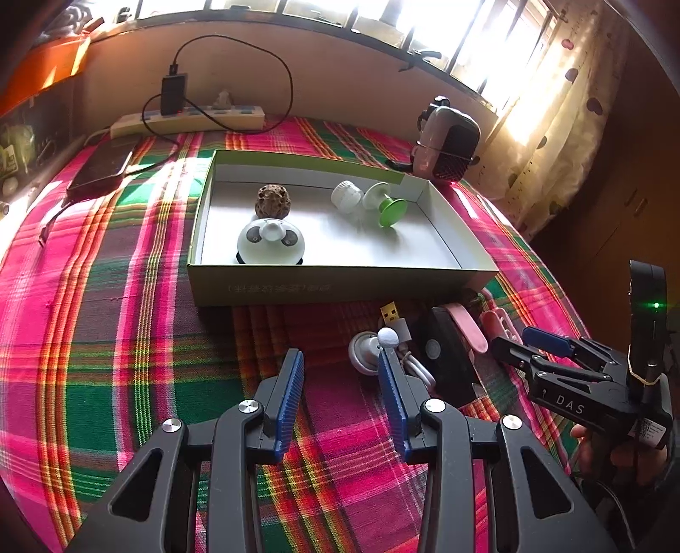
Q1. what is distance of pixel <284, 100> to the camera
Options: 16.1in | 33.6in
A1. 16.1in

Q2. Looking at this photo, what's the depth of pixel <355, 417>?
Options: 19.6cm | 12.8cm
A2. 12.8cm

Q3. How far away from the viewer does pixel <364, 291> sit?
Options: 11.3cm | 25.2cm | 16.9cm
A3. 16.9cm

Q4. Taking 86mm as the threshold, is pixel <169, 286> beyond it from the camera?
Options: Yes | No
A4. Yes

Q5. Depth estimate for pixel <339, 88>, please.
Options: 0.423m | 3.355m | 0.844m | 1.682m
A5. 0.423m

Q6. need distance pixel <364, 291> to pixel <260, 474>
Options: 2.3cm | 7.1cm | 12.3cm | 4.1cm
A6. 12.3cm

